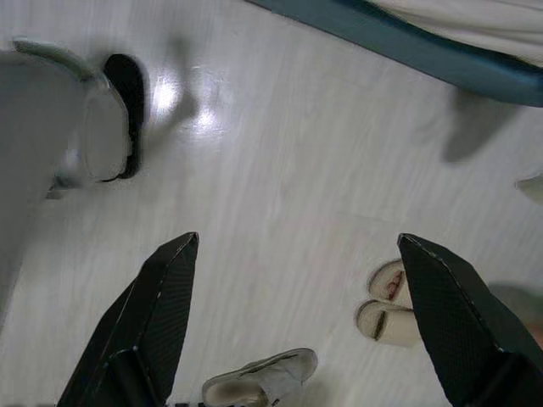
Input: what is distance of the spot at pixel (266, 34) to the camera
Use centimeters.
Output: I'd estimate 59.9cm.
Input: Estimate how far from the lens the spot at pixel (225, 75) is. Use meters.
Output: I'd estimate 0.598m.
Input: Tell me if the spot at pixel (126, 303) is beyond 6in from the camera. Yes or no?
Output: no
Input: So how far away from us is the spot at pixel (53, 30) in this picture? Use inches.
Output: About 20.4in.
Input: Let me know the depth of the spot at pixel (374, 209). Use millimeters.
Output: Depth: 776mm.
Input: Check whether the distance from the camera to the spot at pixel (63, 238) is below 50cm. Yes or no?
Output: no
